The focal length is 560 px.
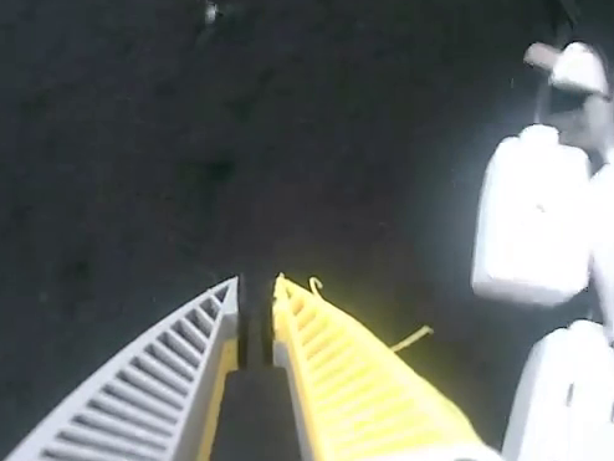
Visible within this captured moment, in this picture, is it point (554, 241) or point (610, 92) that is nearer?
point (554, 241)

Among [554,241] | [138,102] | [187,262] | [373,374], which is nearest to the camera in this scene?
[373,374]

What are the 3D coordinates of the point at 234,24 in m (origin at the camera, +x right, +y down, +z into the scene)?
(-0.033, -0.093, 0.253)

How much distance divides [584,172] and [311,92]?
0.354ft

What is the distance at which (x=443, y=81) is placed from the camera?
233 millimetres

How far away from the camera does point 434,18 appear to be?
0.25 meters

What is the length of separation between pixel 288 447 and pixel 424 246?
8.2 cm

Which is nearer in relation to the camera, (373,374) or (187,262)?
(373,374)

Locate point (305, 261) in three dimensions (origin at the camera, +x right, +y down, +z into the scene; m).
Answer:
(-0.001, 0.011, 0.204)

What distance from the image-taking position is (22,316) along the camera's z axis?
20.1 centimetres

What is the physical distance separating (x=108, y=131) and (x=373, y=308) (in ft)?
0.43

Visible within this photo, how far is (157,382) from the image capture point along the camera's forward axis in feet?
0.31

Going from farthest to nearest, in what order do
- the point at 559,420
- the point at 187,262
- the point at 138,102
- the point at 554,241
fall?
the point at 138,102 > the point at 187,262 > the point at 554,241 > the point at 559,420

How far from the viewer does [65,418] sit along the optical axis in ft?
0.28

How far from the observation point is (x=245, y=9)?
0.26 metres

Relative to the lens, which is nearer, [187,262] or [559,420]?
[559,420]

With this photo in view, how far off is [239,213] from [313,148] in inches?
1.56

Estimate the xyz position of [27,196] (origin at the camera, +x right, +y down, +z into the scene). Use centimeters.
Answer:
(-10.9, -1.3, 22.1)

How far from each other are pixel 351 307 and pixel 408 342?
0.02 metres

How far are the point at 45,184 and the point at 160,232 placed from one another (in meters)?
0.05

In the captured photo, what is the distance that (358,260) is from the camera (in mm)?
203

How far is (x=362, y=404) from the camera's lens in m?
0.10

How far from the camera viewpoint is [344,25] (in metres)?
0.25
